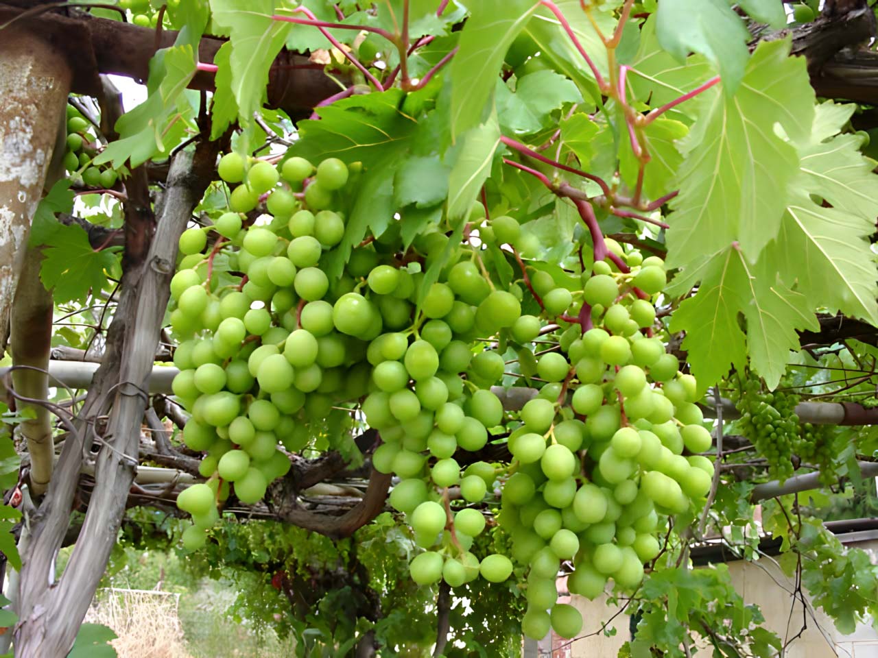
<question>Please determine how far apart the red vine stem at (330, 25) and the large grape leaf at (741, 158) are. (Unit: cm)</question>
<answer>Around 26.2 centimetres, point to point.</answer>
